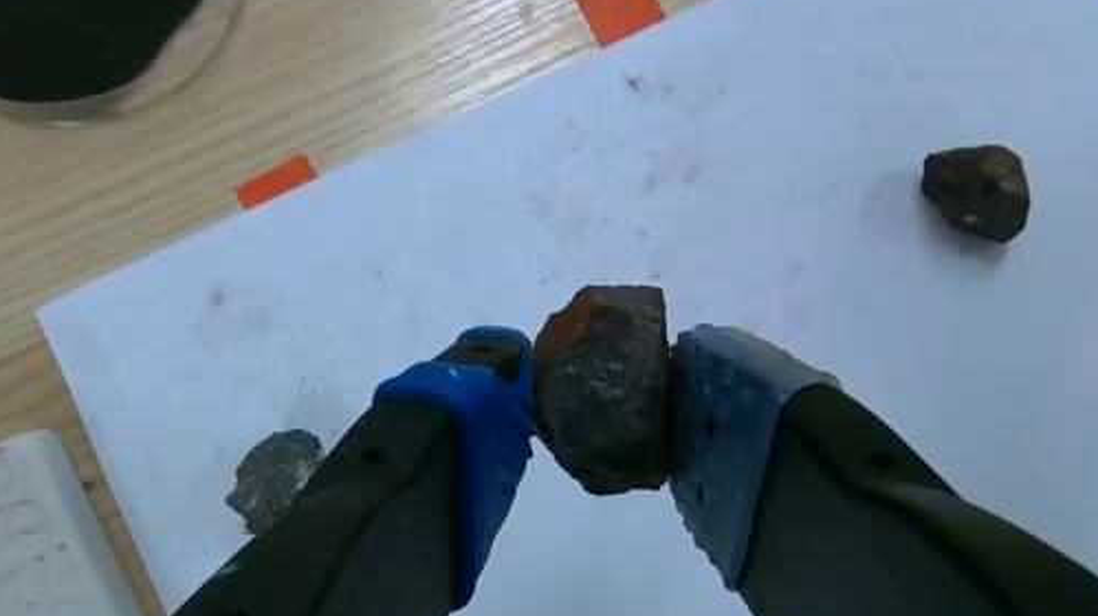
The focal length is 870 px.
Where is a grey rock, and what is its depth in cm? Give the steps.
Location: (273, 478)
Edges: (240, 514), (305, 431)
Size in pixels = √((305 − 240)² + (514 − 431)²) = 105 px
Real size ≈ 2.3 cm
Distance from the camera = focal length × real size ÷ size in pixels = 870 × 2.3 ÷ 105 = 19.1 cm
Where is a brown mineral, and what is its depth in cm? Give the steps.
Location: (604, 381)
Edges: (601, 287), (601, 493)
Size in pixels = 493 − 287 = 206 px
Real size ≈ 3.3 cm
Distance from the camera = focal length × real size ÷ size in pixels = 870 × 3.3 ÷ 206 = 13.9 cm
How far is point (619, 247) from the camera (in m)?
0.223
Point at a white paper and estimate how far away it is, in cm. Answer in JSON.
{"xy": [782, 115], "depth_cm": 22.9}
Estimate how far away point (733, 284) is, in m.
0.222
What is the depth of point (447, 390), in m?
0.117
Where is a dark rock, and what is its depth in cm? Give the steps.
Location: (973, 194)
Edges: (975, 148), (975, 236)
Size in pixels = 236 − 148 = 88 px
Real size ≈ 2.2 cm
Distance from the camera = focal length × real size ÷ size in pixels = 870 × 2.2 ÷ 88 = 21.8 cm
